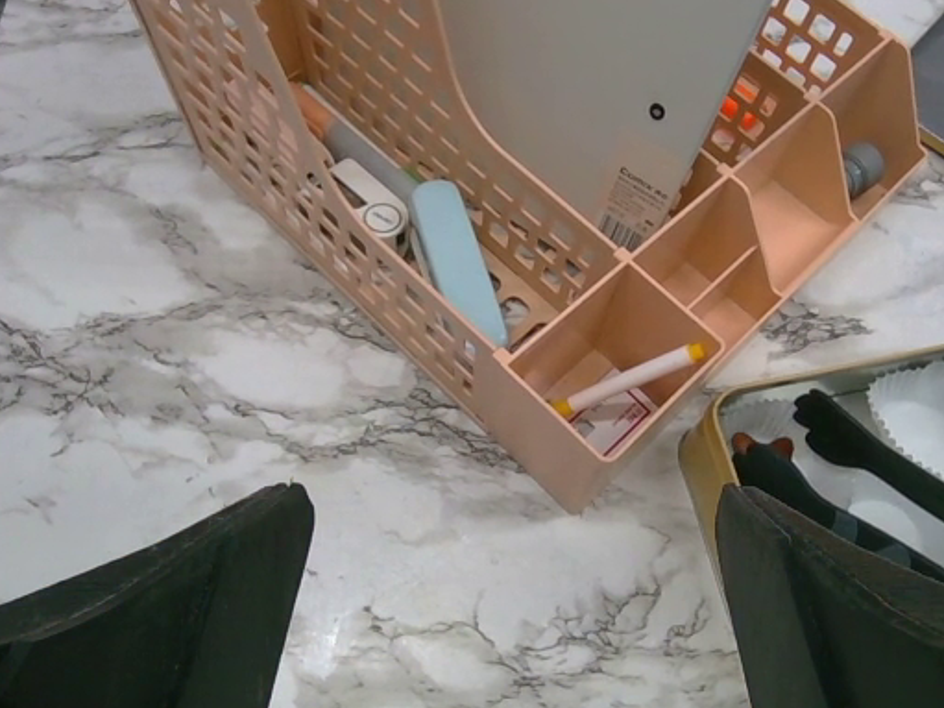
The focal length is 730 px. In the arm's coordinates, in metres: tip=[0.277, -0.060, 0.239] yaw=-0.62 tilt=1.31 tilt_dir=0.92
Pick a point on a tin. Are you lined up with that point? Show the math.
Tin: at (701, 457)
Spot straight below the gripper: (473, 645)
Offset right in the picture ≈ 0.112 m
Offset up in the picture ≈ 0.090 m
Picture right, in the arm's axes = (cos(yaw), sin(yaw)) = (cos(-0.62), sin(-0.62)) = (0.814, -0.581)
Picture up, in the arm's axes = (-sin(yaw), cos(yaw)) = (0.581, 0.814)
Move = offset right · picture right + offset up · picture up = 0.112 · (0.814, -0.581) + 0.090 · (0.581, 0.814) = (0.143, 0.008) m
New position = tip + move = (0.277, -0.060) + (0.143, 0.008) = (0.420, -0.052) m
Distance to move = √(0.143² + 0.008²) = 0.143 m
Lined up (within 0.02 m)? 0.143 ≥ 0.02, so no
